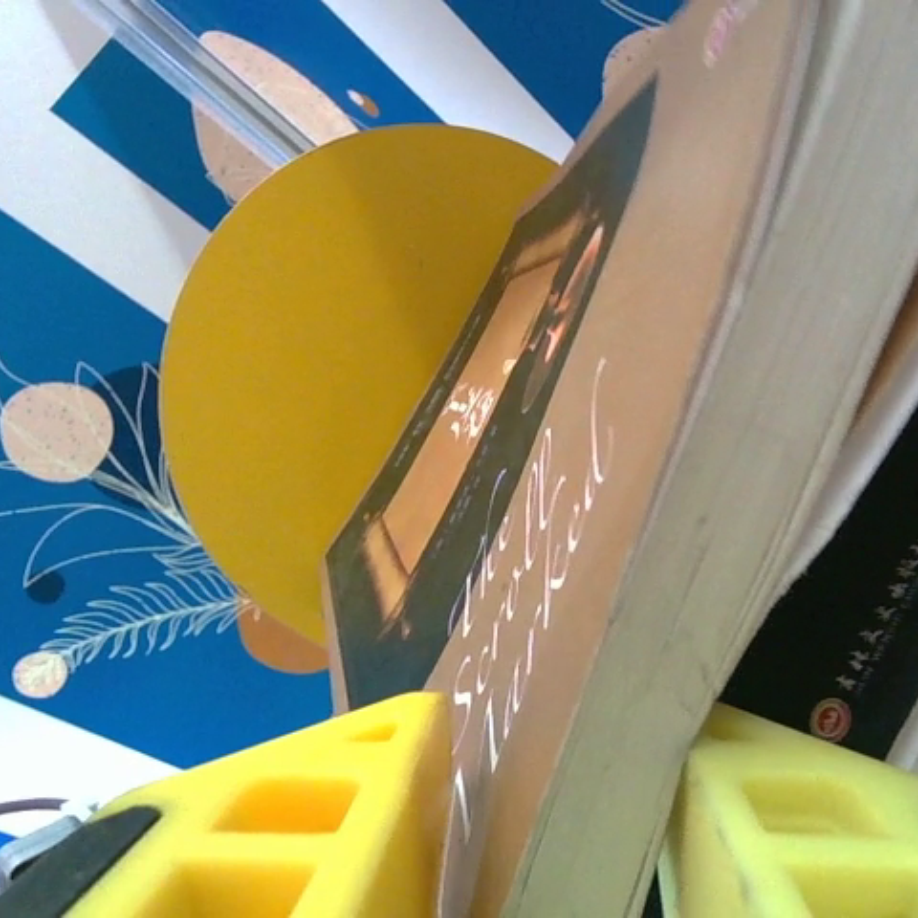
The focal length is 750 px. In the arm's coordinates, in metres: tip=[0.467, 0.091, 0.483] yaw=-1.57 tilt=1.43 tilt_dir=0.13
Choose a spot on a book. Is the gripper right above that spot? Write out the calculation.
Book: pixel (574, 540)
Spot straight below the gripper: (550, 727)
Error right in the image: about 0.015 m
Error up in the image: about 0.015 m
Image right, in the arm's axes = (cos(yaw), sin(yaw)) = (cos(-1.57), sin(-1.57)) = (0.001, -1.000)
Image up, in the arm's axes = (-sin(yaw), cos(yaw)) = (1.000, 0.001)
Move = error right * image right + error up * image up = 0.015 * (0.001, -1.000) + 0.015 * (1.000, 0.001) = (0.015, -0.015) m
Goal = tip + move = (0.467, 0.091) + (0.015, -0.015) = (0.482, 0.076) m
Distance to move = sqrt(0.015^2 + (-0.015)^2) = 0.021 m
Lined up (within 0.02 m)? 0.021 >= 0.02, so no
